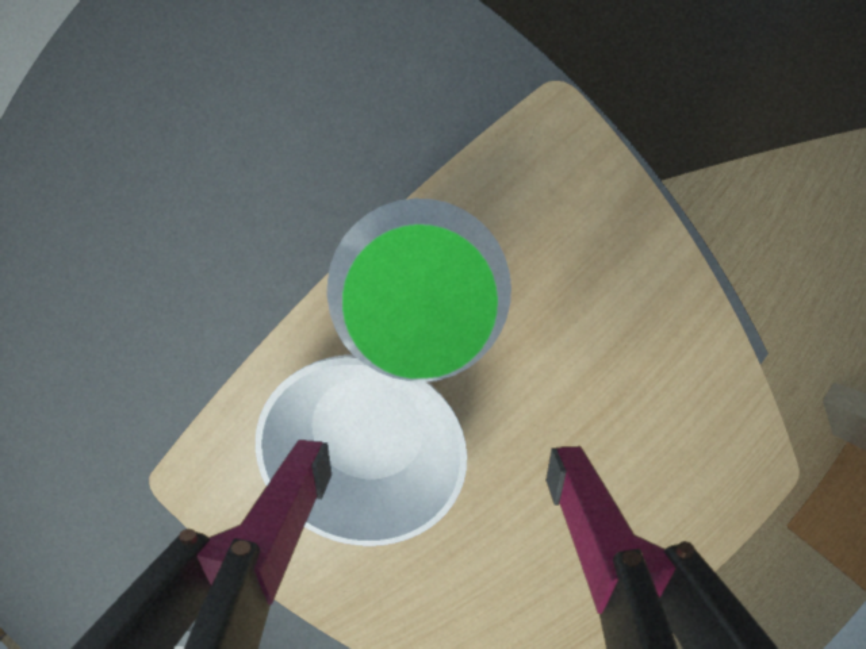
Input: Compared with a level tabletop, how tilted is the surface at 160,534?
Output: 0°
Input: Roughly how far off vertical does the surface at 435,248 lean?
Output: 90°
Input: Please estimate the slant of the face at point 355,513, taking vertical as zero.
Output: 23°
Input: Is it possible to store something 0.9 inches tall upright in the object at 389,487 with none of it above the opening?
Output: Yep
